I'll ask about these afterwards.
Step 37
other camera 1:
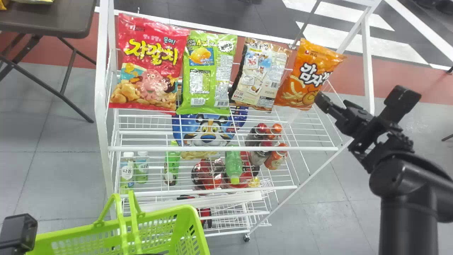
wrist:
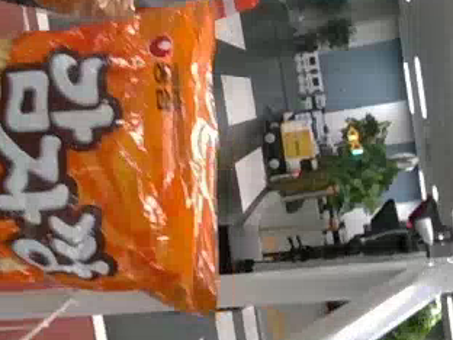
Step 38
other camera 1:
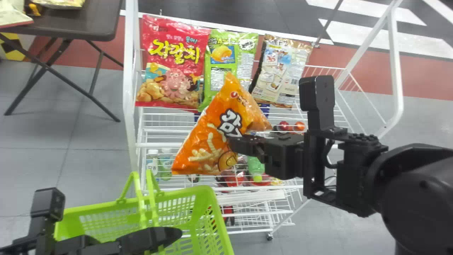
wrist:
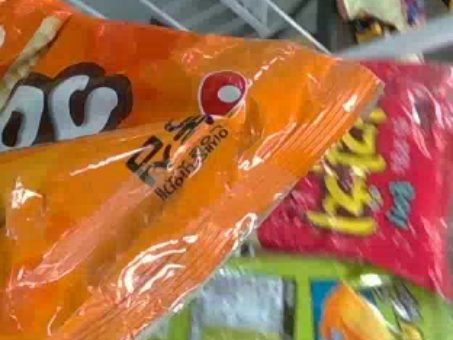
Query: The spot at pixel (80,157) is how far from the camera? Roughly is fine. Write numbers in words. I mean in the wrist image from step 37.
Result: twenty-eight centimetres
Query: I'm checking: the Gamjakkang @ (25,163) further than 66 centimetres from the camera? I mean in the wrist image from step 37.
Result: nope
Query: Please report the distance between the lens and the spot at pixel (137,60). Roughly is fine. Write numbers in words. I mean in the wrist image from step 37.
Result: thirty centimetres
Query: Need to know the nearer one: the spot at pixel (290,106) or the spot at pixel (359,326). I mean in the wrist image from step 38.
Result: the spot at pixel (290,106)
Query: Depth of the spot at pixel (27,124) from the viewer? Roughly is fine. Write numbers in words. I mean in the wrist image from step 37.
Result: twenty-eight centimetres
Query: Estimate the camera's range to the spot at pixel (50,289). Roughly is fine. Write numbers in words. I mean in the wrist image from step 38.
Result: thirteen centimetres
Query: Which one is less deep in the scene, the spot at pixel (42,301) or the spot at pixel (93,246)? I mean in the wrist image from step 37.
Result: the spot at pixel (93,246)
